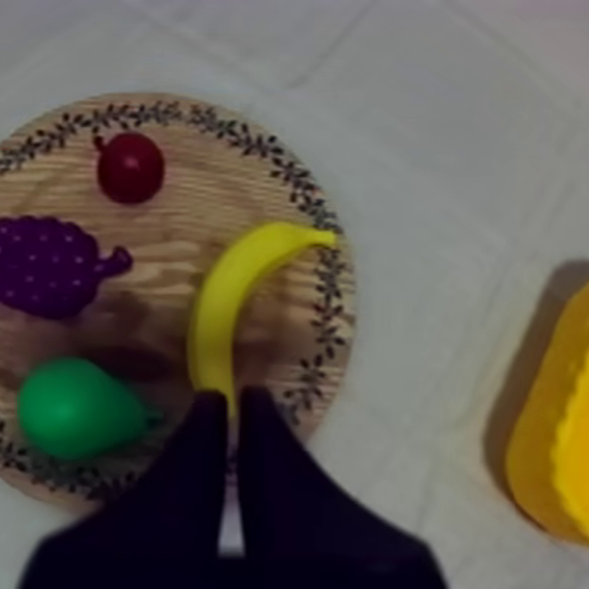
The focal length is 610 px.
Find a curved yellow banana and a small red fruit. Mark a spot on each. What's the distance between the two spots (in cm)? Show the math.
Curved yellow banana: at (270, 245), depth: about 39.3 cm
Small red fruit: at (132, 165), depth: about 39.0 cm
Difference in the image plane: about 10.5 cm
Depth difference = 39.3 - 39.0 = 0.3 cm
Distance = sqrt(difference in the image plane^2 + depth difference^2) = sqrt(10.5^2 + 0.3^2) = 10.5 cm
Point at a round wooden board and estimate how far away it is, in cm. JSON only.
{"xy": [242, 185], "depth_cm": 43.2}
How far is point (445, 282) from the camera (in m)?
0.45
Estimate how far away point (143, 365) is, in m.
0.40
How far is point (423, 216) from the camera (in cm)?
45.5
